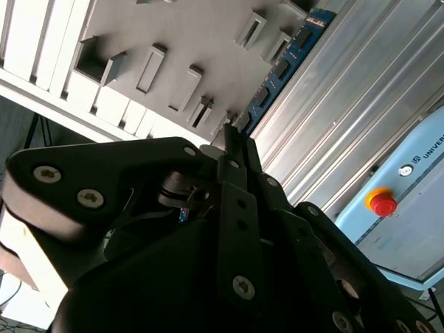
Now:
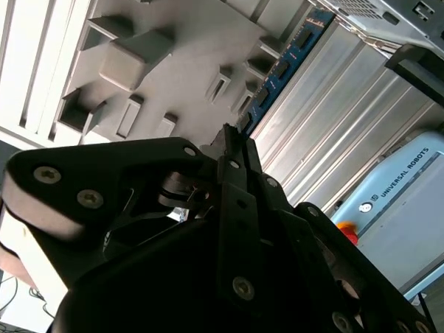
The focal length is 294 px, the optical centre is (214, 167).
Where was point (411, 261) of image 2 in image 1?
out of view
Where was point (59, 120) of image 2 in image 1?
[75, 68]
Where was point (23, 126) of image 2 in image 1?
[33, 83]
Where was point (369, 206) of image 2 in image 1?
[409, 169]
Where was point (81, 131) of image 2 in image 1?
[99, 81]
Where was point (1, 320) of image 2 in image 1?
[2, 314]
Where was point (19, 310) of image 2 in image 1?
[21, 304]
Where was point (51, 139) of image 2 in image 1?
[64, 98]
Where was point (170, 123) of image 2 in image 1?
[196, 75]
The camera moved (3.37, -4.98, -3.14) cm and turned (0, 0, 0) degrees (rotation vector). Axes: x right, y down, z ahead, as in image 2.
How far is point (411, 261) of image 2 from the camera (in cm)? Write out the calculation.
Match in image 1: out of view, so can't triangulate
Depth: about 46.5 cm
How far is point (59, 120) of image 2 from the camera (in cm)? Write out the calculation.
Match in image 1: (75, 68)
Lens distortion: small
With the camera's turn undone = (75, 68) rotated by (0, 0, 0) degrees = (75, 68)
Parallax in y = 68 - 120 = -52 px
Pixels from centre = 68 - 167 = -99 px
Depth = (focal length * move down - pixels from centre * move ahead) / parallax = (294 * (-4.98) - (-99) * (-3.14)) / (-52) = (-1464.12 - 310.86) / (-52) = -1774.98 / (-52) = 34.1 cm
